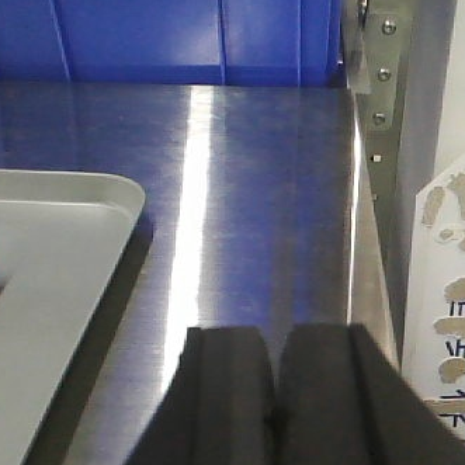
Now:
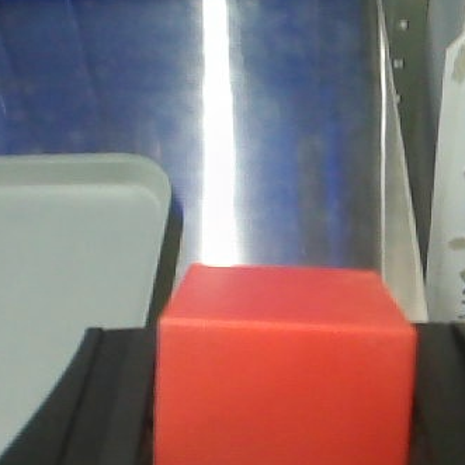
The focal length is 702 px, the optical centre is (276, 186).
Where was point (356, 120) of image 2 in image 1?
[327, 173]
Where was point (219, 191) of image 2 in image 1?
[191, 215]
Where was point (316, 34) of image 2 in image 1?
[295, 116]
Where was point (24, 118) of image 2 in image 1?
[9, 156]
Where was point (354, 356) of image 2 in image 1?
moved
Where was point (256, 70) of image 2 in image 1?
[237, 137]
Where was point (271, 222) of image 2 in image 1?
[239, 240]
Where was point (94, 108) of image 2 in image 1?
[79, 153]
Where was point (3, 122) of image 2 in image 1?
out of view
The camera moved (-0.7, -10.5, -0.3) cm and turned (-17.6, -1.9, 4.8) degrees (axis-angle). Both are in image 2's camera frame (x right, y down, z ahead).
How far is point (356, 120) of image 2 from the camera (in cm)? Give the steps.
Same point in image 1: (327, 173)
Lens distortion: small
With the camera's turn undone = (327, 173) rotated by (17.6, 1.9, -4.8) degrees = (343, -57)
Shift in y = -57 - 120 = -177 px
Pixels from centre = -57 - 186 = -243 px
Depth = (focal length * move down - pixels from centre * move ahead) / shift = (702 * (-10.5) - (-243) * (-0.3)) / (-177) = (-7371 - 72.9) / (-177) = -7443.9 / (-177) = 42.1 cm
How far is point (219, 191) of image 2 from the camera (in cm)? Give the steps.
Same point in image 1: (191, 215)
Lens distortion: small
With the camera's turn undone = (191, 215) rotated by (17.6, 1.9, -4.8) degrees = (206, 2)
Shift in y = 2 - 191 = -189 px
Pixels from centre = 2 - 186 = -184 px
Depth = (focal length * move down - pixels from centre * move ahead) / shift = (702 * (-10.5) - (-184) * (-0.3)) / (-189) = (-7371 - 55.2) / (-189) = -7426.2 / (-189) = 39.3 cm
